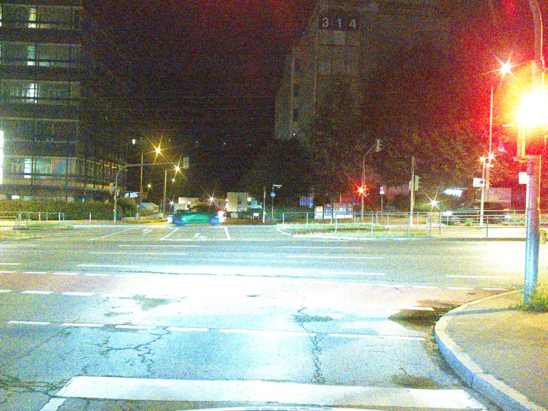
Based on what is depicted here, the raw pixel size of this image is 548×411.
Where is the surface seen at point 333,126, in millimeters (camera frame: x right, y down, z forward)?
(5814, -7349, 54058)

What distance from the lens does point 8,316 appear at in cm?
731

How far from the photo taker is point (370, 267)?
47.8 feet

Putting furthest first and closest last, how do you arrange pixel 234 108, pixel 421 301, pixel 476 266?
pixel 234 108 → pixel 476 266 → pixel 421 301

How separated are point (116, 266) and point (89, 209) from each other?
144 ft

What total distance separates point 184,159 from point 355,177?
1640cm

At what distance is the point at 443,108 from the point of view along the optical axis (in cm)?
5350

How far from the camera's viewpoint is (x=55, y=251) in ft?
57.8

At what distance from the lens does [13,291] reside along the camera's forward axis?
9348 millimetres

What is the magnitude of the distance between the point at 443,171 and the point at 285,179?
15846 millimetres

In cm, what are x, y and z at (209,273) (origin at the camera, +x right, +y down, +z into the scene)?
(-147, 149, 1265)

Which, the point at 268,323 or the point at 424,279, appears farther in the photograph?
the point at 424,279

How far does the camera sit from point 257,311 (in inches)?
323

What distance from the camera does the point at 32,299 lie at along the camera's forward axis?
872 cm

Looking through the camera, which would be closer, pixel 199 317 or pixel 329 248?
pixel 199 317

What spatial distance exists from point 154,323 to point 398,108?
50.1 meters

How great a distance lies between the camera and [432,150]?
5239cm

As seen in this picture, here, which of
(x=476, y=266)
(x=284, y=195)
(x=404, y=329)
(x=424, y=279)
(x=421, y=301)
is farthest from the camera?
(x=284, y=195)

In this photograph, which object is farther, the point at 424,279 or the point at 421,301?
the point at 424,279

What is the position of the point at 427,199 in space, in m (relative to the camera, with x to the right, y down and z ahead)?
(16.81, -0.62, 61.13)

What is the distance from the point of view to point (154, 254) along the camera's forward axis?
1673cm

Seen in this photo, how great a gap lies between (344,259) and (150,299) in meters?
8.28

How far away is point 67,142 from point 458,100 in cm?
4160
